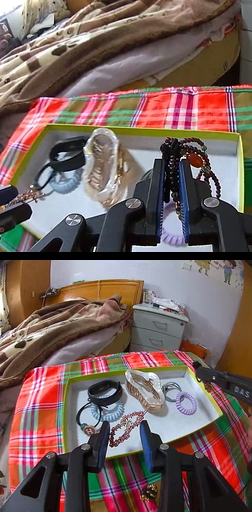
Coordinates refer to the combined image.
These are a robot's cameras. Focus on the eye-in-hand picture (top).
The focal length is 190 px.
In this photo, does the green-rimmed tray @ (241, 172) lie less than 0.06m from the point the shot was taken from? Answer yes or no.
no
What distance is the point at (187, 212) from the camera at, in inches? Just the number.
2.9
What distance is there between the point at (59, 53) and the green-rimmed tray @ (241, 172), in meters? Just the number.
0.806
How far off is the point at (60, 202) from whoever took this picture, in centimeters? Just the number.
22.1
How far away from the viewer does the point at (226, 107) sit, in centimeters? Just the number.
23.7
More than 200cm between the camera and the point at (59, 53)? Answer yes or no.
no
